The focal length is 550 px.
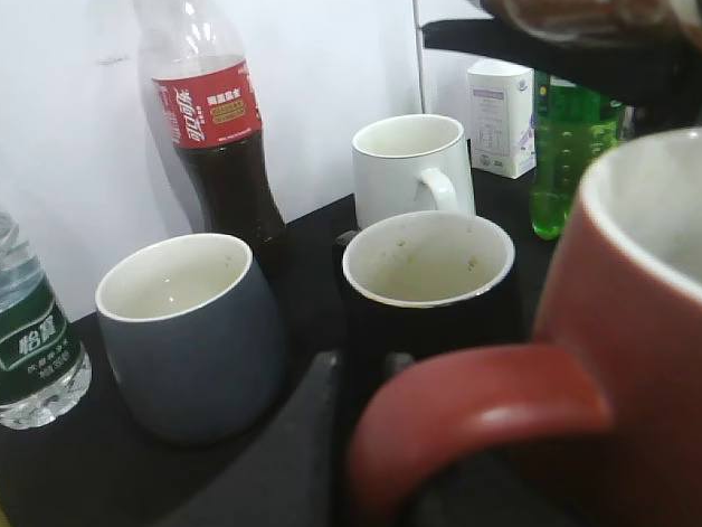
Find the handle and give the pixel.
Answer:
(484,411)

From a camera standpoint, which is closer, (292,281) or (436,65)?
(292,281)

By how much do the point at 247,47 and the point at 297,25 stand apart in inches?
1.81

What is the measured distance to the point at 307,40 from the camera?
427 mm

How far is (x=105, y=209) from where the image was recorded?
1.266 ft

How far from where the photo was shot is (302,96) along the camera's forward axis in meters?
0.442

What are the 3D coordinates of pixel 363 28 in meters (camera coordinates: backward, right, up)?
(-0.454, 0.011, 0.195)

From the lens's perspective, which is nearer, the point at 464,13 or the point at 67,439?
the point at 67,439

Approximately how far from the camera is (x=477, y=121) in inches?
19.32

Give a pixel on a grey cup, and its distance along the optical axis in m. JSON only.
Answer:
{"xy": [195, 332], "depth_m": 0.251}

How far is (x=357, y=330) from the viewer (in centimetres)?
25.3

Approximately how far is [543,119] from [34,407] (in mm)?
348

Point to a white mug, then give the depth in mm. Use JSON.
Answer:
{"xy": [411, 163], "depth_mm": 355}

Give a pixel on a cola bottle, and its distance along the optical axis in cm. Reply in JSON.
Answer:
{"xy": [221, 142], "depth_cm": 34.5}

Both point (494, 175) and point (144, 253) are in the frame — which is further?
point (494, 175)

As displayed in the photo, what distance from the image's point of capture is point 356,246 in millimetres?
270

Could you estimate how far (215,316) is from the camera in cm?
25.4

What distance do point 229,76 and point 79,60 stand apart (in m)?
0.099

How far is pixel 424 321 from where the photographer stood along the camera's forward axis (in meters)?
0.229

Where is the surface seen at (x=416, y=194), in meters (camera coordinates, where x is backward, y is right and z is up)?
(-0.364, 0.043, 0.046)

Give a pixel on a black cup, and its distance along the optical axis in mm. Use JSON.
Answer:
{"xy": [428, 286], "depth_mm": 299}
